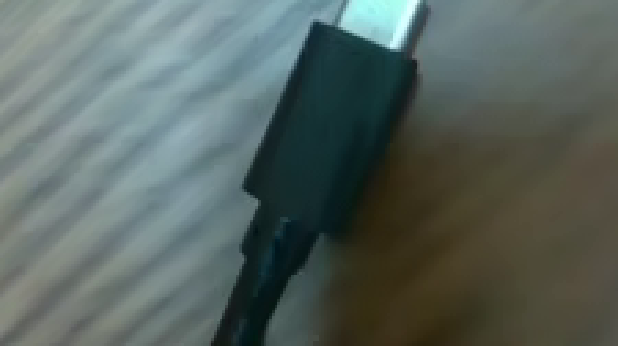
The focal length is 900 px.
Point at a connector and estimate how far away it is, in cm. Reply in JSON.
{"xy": [352, 83], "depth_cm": 9.1}
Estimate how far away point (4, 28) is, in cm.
10.8
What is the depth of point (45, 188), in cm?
10.6
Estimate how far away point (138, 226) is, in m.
0.103
